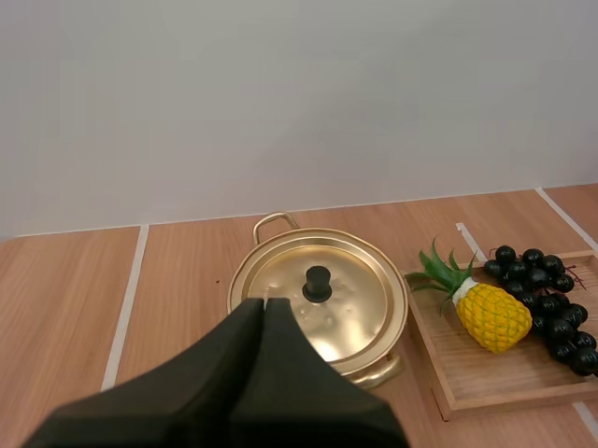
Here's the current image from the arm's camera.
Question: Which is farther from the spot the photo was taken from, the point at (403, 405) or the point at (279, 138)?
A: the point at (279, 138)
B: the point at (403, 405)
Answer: A

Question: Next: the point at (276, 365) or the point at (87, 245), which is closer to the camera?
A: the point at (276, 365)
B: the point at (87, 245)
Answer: A

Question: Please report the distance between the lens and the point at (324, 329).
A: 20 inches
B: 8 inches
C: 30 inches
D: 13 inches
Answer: D

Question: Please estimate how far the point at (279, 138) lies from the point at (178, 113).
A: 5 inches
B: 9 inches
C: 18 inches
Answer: A

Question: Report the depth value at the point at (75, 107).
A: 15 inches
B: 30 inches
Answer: A

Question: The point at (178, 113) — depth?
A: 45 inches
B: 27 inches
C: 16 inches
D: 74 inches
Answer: C

